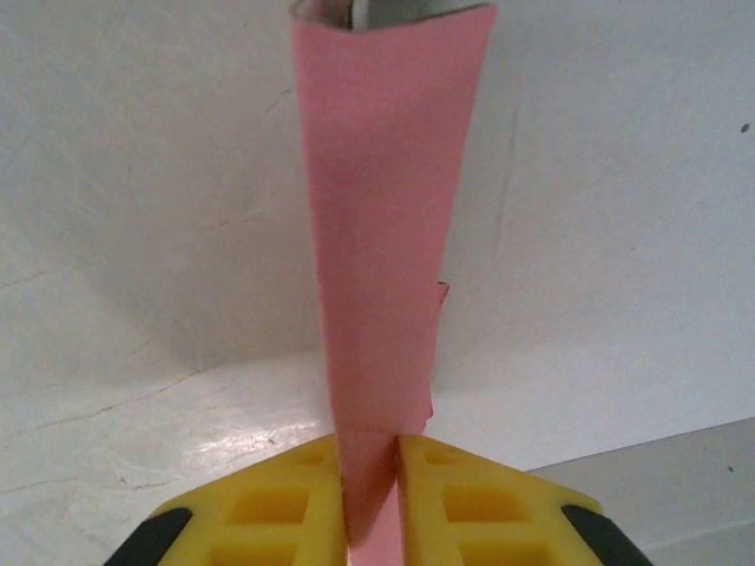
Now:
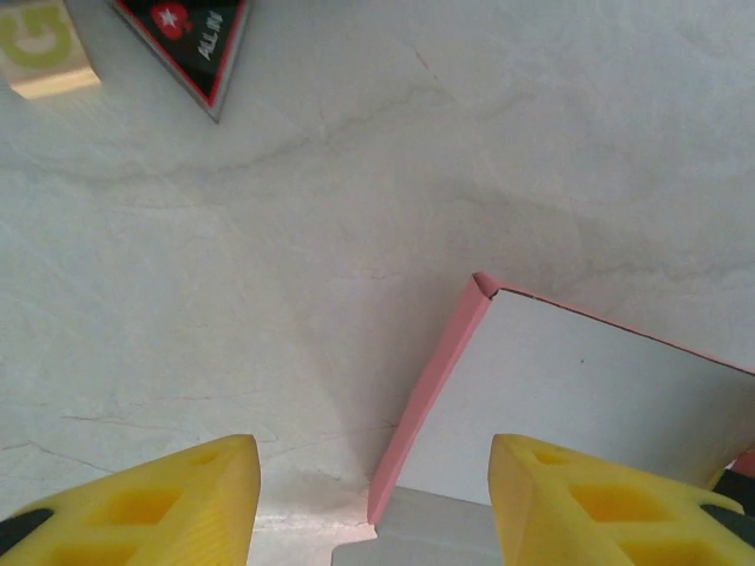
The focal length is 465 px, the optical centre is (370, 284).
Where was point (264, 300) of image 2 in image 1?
[147, 186]
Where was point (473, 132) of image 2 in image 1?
out of view
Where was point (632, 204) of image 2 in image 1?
out of view
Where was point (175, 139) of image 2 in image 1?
out of view
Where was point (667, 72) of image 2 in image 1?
out of view
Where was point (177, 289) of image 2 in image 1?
out of view
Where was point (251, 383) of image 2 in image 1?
[186, 360]
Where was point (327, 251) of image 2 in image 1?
[248, 38]
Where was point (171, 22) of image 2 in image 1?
out of view
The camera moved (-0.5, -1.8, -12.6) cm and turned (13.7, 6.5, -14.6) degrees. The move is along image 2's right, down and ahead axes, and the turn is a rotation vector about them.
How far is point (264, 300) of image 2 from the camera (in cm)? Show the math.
Match in image 1: (147, 186)
Lens distortion: small
Corrected for the turn = (147, 186) rotated by (-13.7, -6.5, 14.6) degrees = (108, 234)
Parallax in x = 108 − 264 = -156 px
Pixels from centre = 108 − 370 = -262 px
Depth = (focal length × move right − pixels from centre × move ahead) / parallax = (465 × (-0.5) − (-262) × (-12.6)) / (-156) = (-232.5 − 3301.2) / (-156) = -3533.7 / (-156) = 22.7 cm
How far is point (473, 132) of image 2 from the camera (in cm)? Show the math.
Match in image 1: out of view, so can't triangulate
Estimated depth ≈ 25.2 cm
